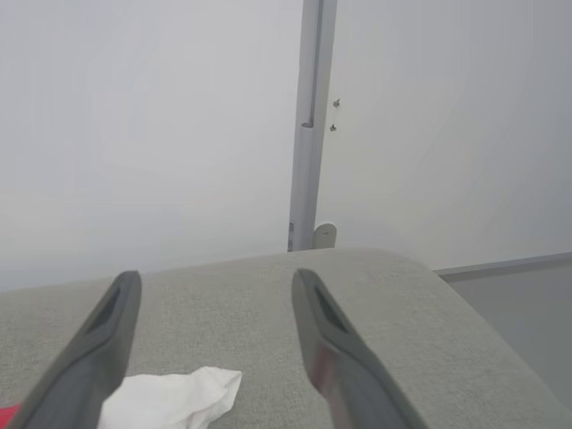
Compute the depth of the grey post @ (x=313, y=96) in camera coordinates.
~57.0 cm

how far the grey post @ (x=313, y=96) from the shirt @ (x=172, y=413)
~46.6 cm

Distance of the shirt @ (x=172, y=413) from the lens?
~24.2 cm

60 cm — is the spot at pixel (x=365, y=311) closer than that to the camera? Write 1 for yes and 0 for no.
1

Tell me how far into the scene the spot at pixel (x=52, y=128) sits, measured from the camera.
~42.3 cm

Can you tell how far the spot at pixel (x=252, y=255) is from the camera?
~62.1 cm

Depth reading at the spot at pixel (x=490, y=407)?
~32.2 cm

